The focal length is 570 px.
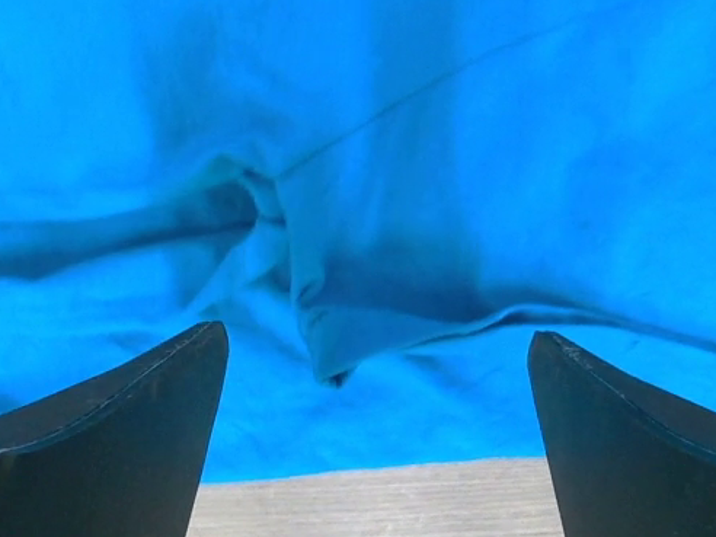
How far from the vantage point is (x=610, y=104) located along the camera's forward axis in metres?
0.174

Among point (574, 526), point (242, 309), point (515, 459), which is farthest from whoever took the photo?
point (515, 459)

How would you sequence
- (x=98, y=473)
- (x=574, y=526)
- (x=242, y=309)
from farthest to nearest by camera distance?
(x=242, y=309) > (x=574, y=526) > (x=98, y=473)

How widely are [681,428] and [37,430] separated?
9.3 centimetres

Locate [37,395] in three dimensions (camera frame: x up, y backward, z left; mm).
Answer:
(-47, -214, 118)

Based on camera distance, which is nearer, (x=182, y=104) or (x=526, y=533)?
(x=182, y=104)

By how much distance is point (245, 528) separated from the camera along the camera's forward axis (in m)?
0.235

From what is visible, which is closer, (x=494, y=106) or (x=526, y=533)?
(x=494, y=106)

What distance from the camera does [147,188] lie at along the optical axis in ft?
0.616

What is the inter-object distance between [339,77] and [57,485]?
0.135 metres

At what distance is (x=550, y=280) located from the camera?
0.192 m

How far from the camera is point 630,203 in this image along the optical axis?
0.603 ft

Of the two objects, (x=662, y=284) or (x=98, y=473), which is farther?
(x=662, y=284)

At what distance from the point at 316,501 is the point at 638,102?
188 millimetres

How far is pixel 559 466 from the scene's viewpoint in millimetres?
124

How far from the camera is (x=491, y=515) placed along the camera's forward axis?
0.229 metres

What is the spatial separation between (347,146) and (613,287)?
10.3 cm

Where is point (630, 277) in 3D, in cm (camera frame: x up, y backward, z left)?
(-0.3, -19.1, -9.4)

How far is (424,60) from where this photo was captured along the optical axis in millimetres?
173

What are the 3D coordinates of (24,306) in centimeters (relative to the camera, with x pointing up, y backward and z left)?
(-1.3, -20.3, 11.6)

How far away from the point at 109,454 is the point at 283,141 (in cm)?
11.4

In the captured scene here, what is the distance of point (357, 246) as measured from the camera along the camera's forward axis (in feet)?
0.624

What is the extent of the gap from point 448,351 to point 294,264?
0.205 feet
